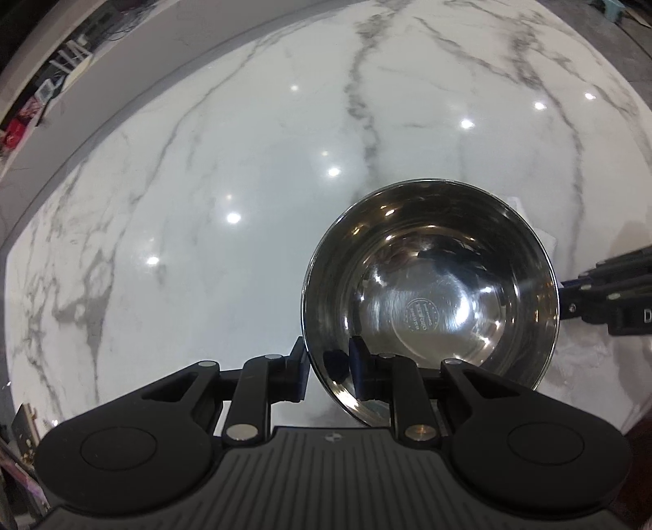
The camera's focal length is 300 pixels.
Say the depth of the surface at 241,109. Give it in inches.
11.1 inches.
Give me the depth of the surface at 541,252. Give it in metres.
0.124 metres.
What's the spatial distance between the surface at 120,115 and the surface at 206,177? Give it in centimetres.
27.7 centimetres.
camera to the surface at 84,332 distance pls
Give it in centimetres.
26.6 centimetres.
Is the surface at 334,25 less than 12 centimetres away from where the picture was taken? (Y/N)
N.
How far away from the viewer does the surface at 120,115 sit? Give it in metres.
0.348 metres.
